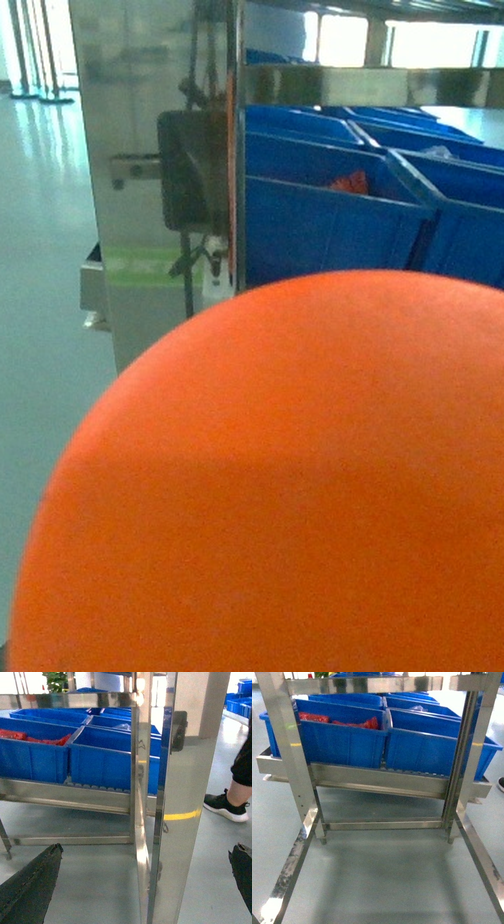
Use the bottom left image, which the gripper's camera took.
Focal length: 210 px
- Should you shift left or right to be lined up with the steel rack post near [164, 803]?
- Hmm, right.
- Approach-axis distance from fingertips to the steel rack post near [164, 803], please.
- It's 3.4 inches.
